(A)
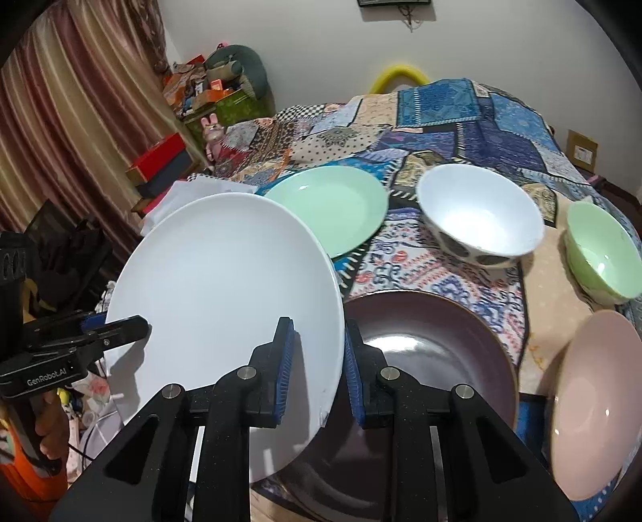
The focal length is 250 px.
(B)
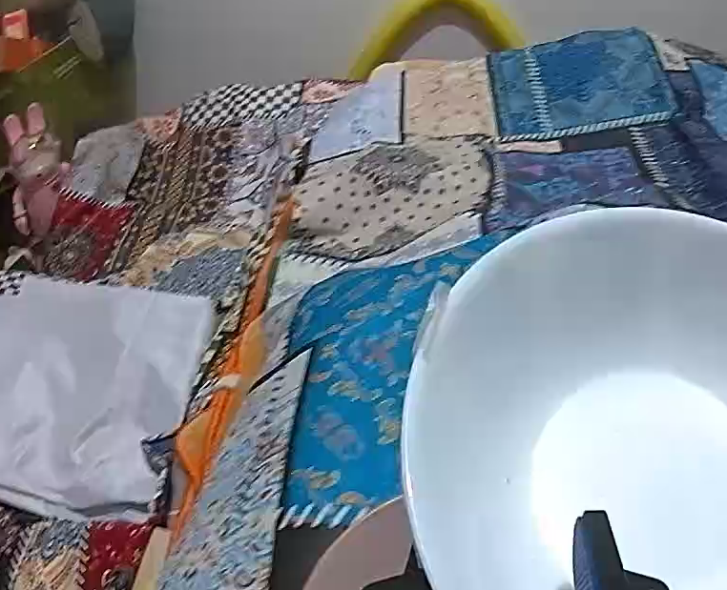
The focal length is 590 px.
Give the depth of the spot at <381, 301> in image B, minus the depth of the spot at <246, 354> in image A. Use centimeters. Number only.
28.2
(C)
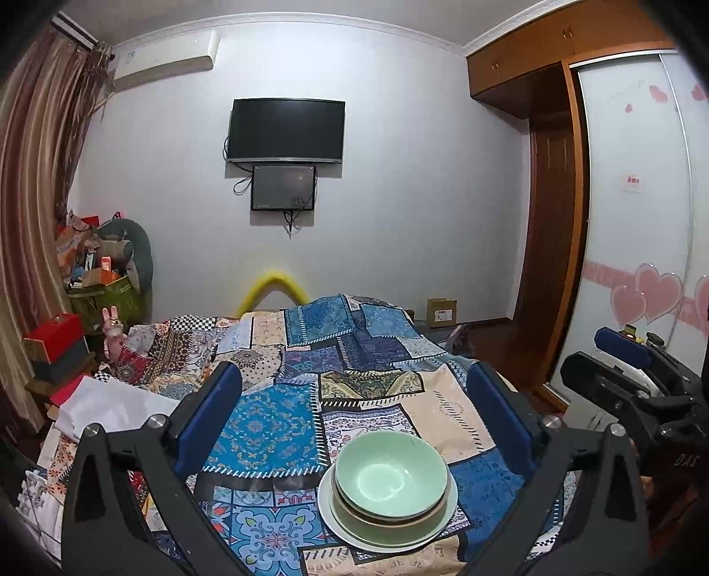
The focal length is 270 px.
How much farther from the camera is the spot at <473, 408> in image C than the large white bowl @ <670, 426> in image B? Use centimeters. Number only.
37.4
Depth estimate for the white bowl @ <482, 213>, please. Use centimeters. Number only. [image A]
23.6
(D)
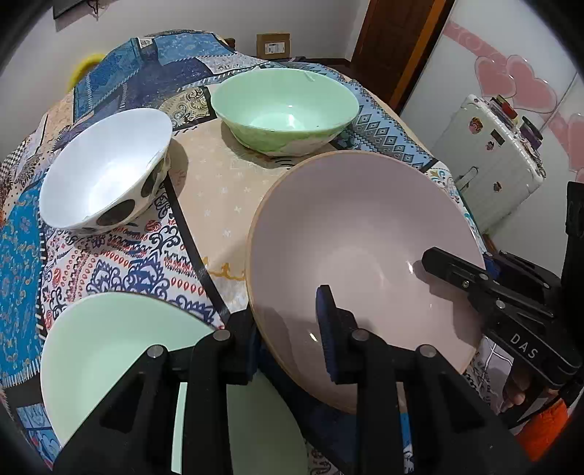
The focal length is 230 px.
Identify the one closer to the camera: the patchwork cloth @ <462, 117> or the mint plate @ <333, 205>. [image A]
mint plate
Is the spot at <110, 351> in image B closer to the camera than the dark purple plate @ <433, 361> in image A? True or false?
false
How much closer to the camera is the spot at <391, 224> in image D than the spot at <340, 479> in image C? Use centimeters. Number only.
11.2
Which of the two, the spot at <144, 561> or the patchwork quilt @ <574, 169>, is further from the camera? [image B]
patchwork quilt @ <574, 169>
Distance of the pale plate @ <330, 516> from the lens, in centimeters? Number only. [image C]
26.2
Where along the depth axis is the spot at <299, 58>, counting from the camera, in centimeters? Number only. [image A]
117.7
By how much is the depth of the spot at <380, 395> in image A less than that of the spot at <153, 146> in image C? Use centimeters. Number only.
121.1
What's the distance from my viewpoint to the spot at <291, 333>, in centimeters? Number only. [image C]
99.6
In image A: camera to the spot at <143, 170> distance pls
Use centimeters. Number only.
78.6
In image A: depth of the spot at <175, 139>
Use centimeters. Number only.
87.7
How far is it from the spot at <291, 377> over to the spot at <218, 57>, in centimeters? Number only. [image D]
59.4
